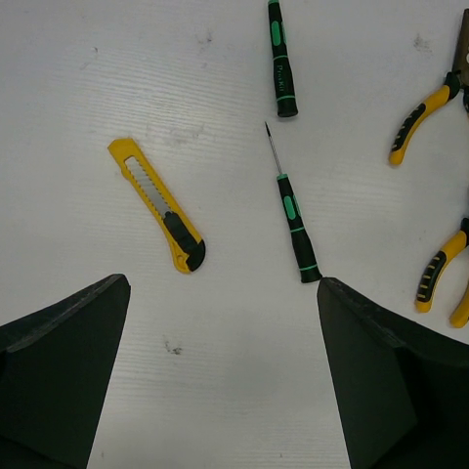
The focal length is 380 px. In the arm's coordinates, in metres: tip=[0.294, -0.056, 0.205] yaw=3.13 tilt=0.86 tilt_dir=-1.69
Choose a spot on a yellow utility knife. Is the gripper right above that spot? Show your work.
Yellow utility knife: pixel (157, 206)
Spot straight below the gripper: (203, 253)
Error right in the picture ≈ -0.039 m
Error up in the picture ≈ 0.040 m
Picture right, in the arm's axes = (cos(yaw), sin(yaw)) = (cos(3.13), sin(3.13)) = (-1.000, 0.012)
Picture up, in the arm's axes = (-sin(yaw), cos(yaw)) = (-0.012, -1.000)
Move = error right · picture right + error up · picture up = -0.039 · (-1.000, 0.012) + 0.040 · (-0.012, -1.000) = (0.039, -0.040) m
Goal = tip + move = (0.294, -0.056) + (0.039, -0.040) = (0.333, -0.096) m
Distance to move = √(0.039² + (-0.040)²) = 0.056 m
Lined up (within 0.02 m)? 0.056 ≥ 0.02, so no
